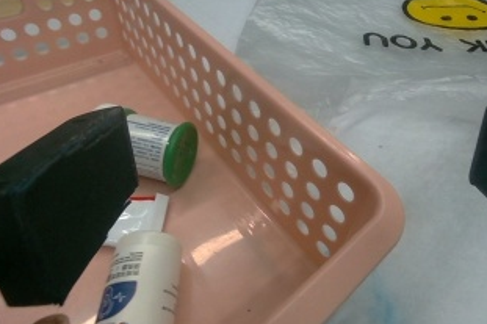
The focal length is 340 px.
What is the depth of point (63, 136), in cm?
6.6
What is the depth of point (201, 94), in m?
0.208
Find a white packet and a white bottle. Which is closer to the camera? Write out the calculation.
White packet: pixel (141, 216), depth ≈ 18.6 cm
White bottle: pixel (140, 295), depth ≈ 13.8 cm
Compare the depths: 13.8 < 18.6
Closer: white bottle
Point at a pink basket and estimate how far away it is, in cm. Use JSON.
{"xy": [285, 216], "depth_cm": 18.6}
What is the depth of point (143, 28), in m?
0.243
